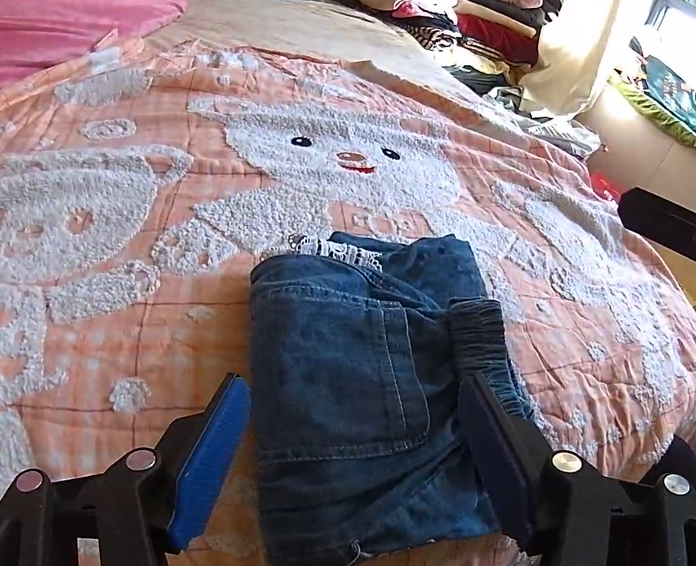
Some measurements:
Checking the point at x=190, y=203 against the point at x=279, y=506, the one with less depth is the point at x=279, y=506.
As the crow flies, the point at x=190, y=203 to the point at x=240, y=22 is 92 cm.
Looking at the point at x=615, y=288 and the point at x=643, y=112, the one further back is the point at x=643, y=112.
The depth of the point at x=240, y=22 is 95 cm.
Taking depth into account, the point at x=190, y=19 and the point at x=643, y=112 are 190 cm apart.
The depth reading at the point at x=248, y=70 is 54 cm.
